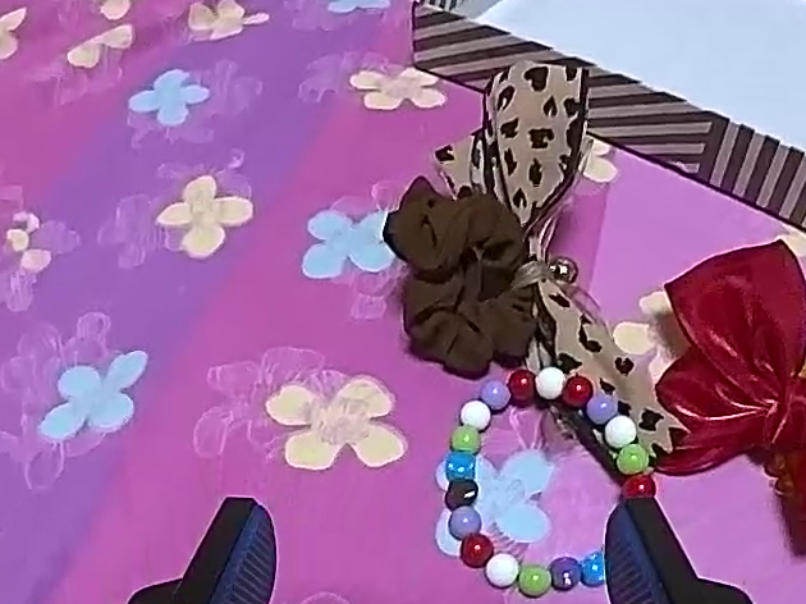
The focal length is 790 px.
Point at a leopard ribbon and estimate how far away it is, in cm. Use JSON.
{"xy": [527, 149], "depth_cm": 25.8}
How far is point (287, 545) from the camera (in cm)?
22.1
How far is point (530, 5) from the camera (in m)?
0.409
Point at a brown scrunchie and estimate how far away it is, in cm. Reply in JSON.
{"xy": [471, 316], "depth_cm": 25.1}
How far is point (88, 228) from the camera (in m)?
0.298
